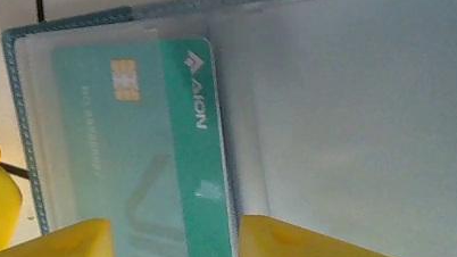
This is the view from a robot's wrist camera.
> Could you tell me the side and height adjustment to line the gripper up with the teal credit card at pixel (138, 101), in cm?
left by 1.0 and up by 1.0
